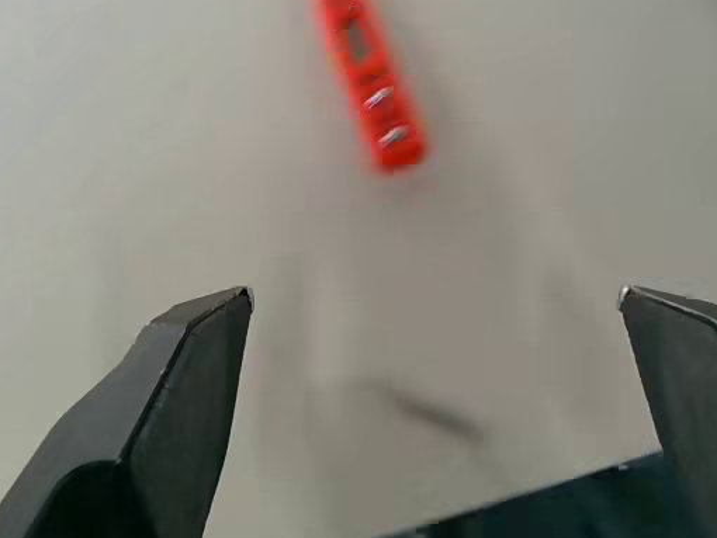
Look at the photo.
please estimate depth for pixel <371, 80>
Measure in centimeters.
I'd say 15.9 centimeters.
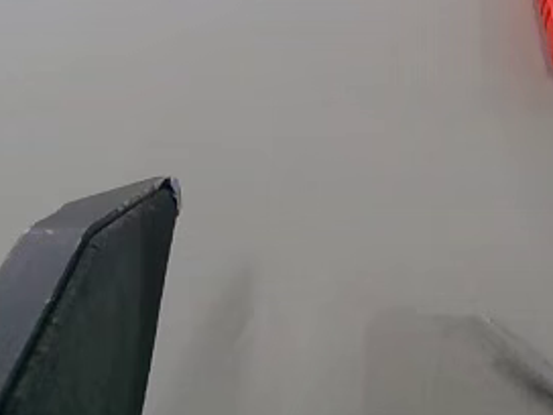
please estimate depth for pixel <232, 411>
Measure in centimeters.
I'd say 14.5 centimeters.
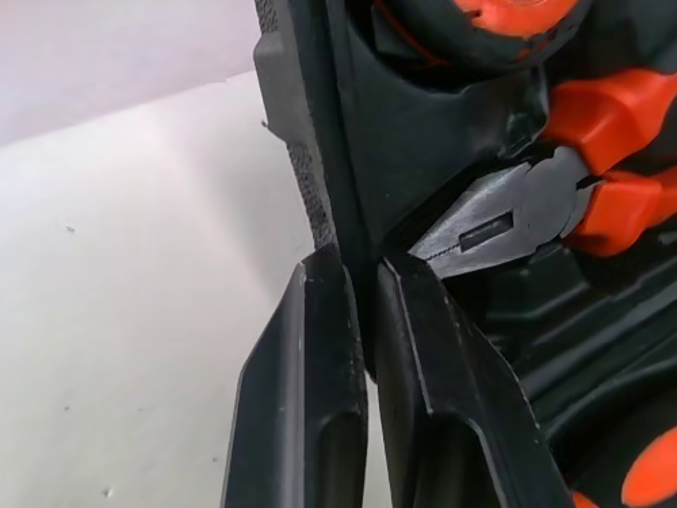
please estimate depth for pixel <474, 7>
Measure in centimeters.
I'd say 8.0 centimeters.
